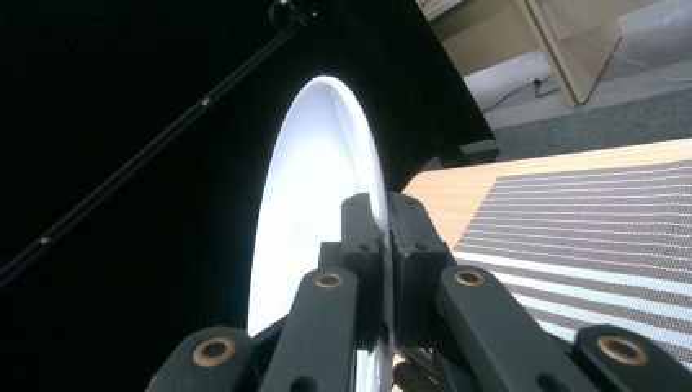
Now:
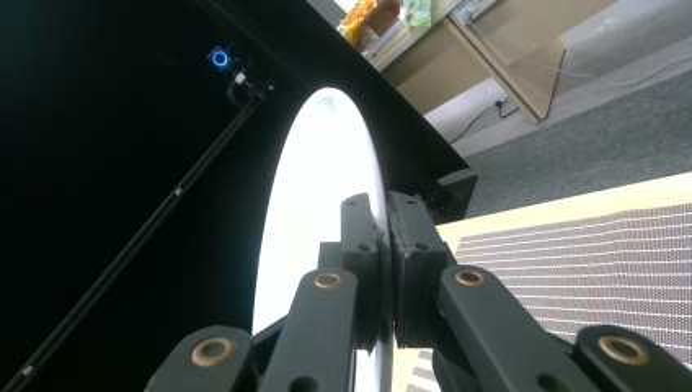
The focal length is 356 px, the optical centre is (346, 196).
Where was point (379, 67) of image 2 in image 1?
[429, 16]
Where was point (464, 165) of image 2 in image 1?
[490, 136]
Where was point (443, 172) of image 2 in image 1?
[467, 139]
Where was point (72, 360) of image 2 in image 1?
[86, 240]
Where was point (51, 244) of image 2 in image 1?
[77, 126]
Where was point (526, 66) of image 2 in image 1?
[578, 44]
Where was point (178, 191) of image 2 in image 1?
[206, 101]
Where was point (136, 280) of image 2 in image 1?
[153, 179]
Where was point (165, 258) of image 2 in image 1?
[184, 165]
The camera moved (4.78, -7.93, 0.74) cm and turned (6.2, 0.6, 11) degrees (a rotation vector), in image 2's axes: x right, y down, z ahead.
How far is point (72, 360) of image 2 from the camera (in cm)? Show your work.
In image 1: (86, 240)
Lens distortion: small
Without the rotation = (86, 240) rotated by (-6.2, -0.6, -11) degrees = (90, 331)
Disparity in y = 331 − 360 = -29 px
Pixels from centre = 331 − 196 = 135 px
Depth = (focal length × move down − pixels from centre × move ahead) ÷ disparity = (356 × (-7.93) − 135 × 0.74) ÷ (-29) = (-2823.08 − 99.9) ÷ (-29) = -2922.98 ÷ (-29) = 100.8 cm
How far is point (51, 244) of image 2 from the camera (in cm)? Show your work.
In image 1: (77, 126)
Lens distortion: small
Without the rotation = (77, 126) rotated by (-6.2, -0.6, -11) degrees = (68, 217)
Disparity in y = 217 − 244 = -27 px
Pixels from centre = 217 − 196 = 21 px
Depth = (focal length × move down − pixels from centre × move ahead) ÷ disparity = (356 × (-7.93) − 21 × 0.74) ÷ (-27) = (-2823.08 − 15.54) ÷ (-27) = -2838.62 ÷ (-27) = 105.1 cm
